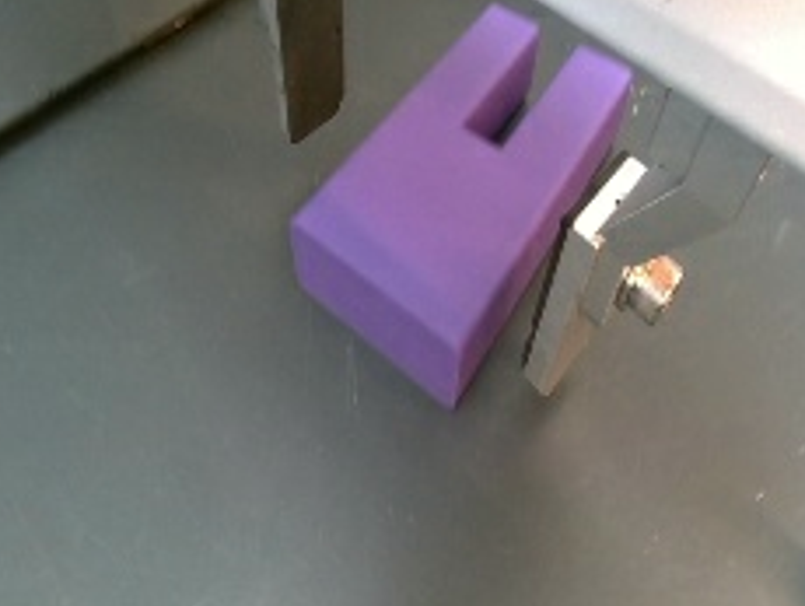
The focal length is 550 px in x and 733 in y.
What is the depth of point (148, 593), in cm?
11.7
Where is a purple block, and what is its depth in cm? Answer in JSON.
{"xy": [432, 232], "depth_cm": 13.8}
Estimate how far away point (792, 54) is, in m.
0.06
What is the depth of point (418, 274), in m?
0.13
